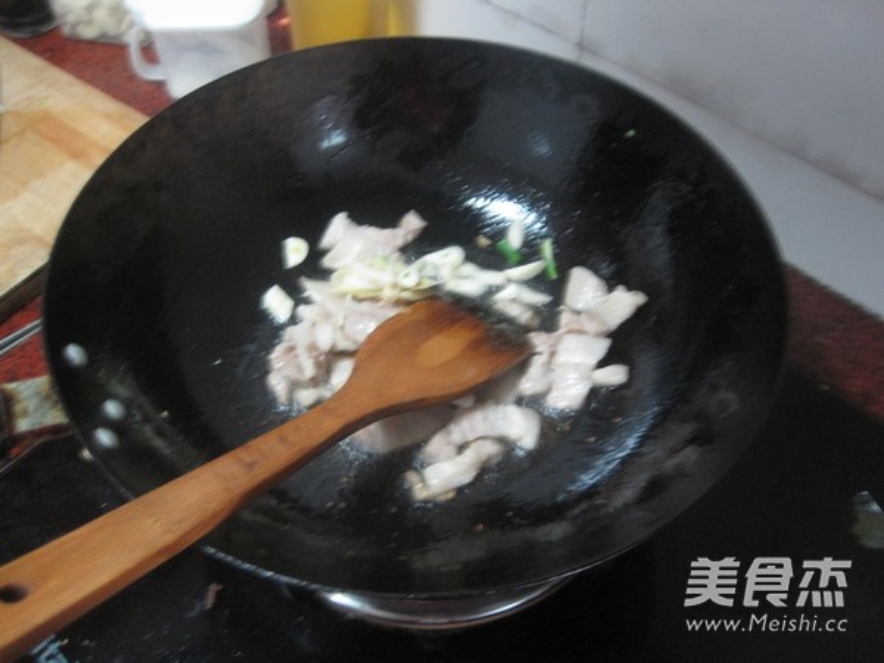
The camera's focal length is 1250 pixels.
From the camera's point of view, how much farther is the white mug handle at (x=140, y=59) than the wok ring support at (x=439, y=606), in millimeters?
241
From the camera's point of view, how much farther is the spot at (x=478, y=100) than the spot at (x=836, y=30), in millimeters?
92
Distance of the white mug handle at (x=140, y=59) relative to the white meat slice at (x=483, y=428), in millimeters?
355
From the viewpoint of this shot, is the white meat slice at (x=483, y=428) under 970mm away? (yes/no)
Yes
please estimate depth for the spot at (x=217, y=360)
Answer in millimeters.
606
